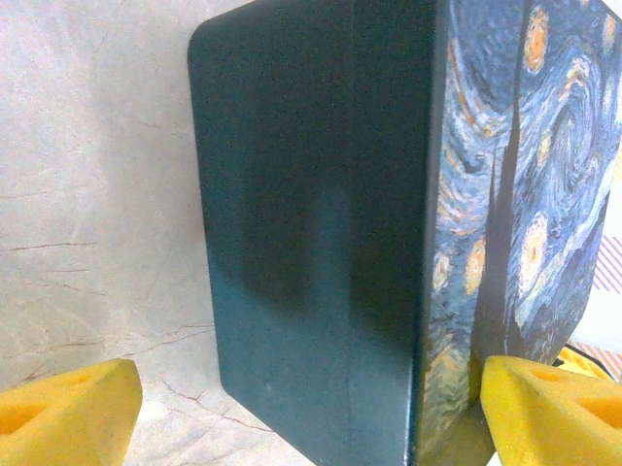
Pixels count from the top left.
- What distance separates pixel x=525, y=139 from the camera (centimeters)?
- 8.0 centimeters
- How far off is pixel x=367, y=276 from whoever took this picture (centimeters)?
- 6.8 centimeters
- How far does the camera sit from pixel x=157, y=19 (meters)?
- 0.096 meters
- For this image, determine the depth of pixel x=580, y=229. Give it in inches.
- 5.3 inches
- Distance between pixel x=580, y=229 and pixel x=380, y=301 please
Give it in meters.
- 0.109 meters
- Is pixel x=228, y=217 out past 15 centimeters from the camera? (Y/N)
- N
